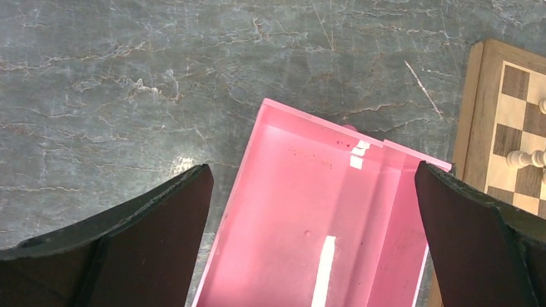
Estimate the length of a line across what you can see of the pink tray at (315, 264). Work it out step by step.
Actual size: about 16.0 cm
Edge pixels: (225, 211), (420, 276)
Size in the image = sqrt((420 - 225)^2 + (276 - 211)^2) = 206 px
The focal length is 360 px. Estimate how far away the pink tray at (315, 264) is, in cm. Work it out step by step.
Depth = focal length * actual size / size in the image = 360 * 16.0 / 206 = 28.0 cm
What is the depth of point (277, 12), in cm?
33.0
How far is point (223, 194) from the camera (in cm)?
30.0
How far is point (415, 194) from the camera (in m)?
0.30
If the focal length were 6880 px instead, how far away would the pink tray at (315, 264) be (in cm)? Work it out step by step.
Depth = focal length * actual size / size in the image = 6880 * 16.0 / 206 = 534.4 cm
